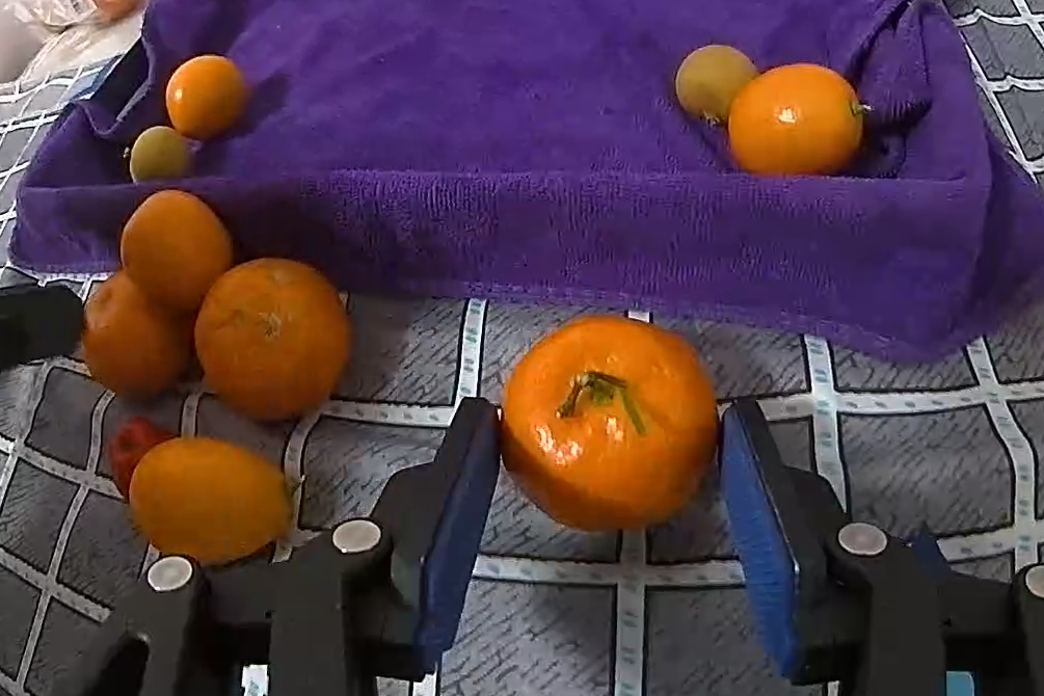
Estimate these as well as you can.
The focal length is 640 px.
Need the closer of the purple towel located at (467, 122) and the yellow fruit located at (213, 502) to the camera.
yellow fruit
Do you know how wide the orange located at (611, 412) is? In cm, please.
3.9
Which is at a greater distance from the camera, the orange located at (611, 412) or the tangerine located at (796, 122)?
tangerine
Work out how far the grey checked cloth located at (606, 666) is from the camera's viewpoint. In cm, please.
10.9
